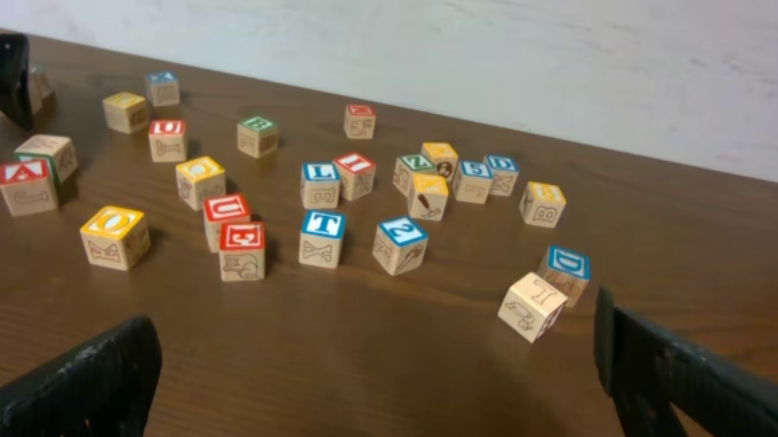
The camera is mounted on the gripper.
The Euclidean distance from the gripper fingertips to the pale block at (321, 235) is 22 centimeters.
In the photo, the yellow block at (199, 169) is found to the left of the gripper.
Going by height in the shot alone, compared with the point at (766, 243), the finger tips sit lower.
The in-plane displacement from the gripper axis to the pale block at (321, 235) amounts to 4 centimeters left and 8 centimeters down.
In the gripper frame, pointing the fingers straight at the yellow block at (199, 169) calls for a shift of 14 centimeters left and 6 centimeters down.
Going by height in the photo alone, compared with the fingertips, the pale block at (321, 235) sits higher.
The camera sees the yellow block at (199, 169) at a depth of 36 centimeters.
